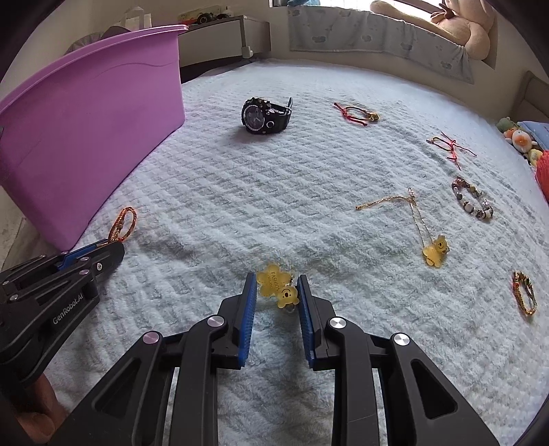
Operator: Please report the distance between the lens and the point at 311,128. Give it in cm.
Robot: 26.9
Operator: The point at 384,96 or the yellow bear charm at 279,290, which one's closer?
Robot: yellow bear charm at 279,290
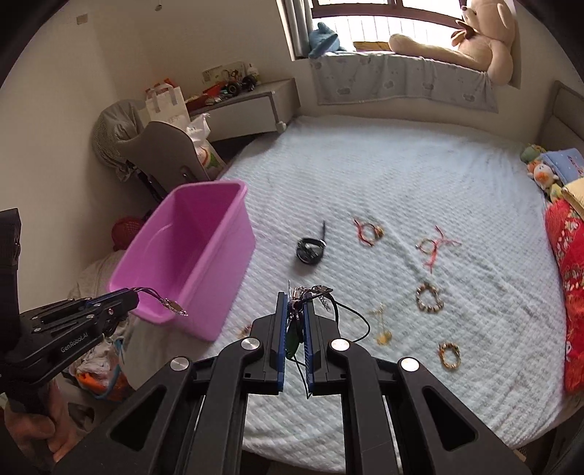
Operator: Please report the distance between the lens and the point at 251,176. Give it in cm.
Robot: 84.3
Operator: The point at 187,204 or the point at 272,433, which one's closer?
Robot: point at 272,433
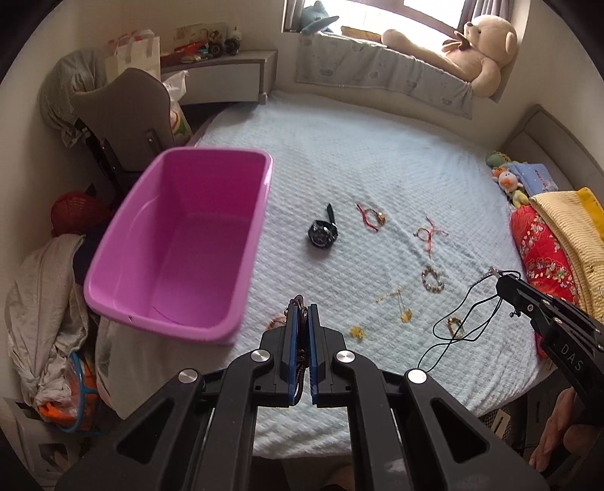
Operator: Please report the distance between the lens and the purple bin at 181,242. Give it in cm.
Robot: 49.3
Operator: The point at 483,201 or the point at 313,110, which one's closer?
Robot: point at 483,201
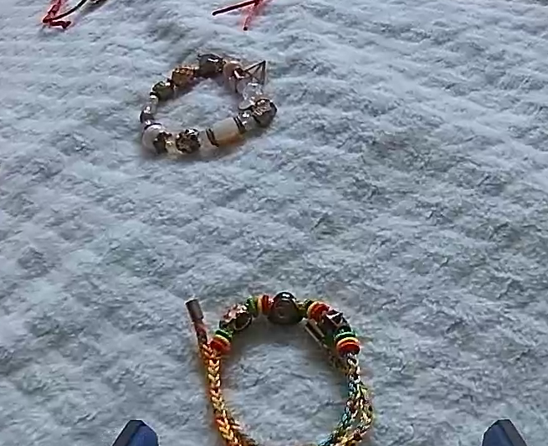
Operator: Please report the distance between the lens and the point at 493,187. Give it in cm.
Robot: 16.9
Operator: The point at 176,243 or the point at 251,35, which one's closer?
Robot: point at 176,243
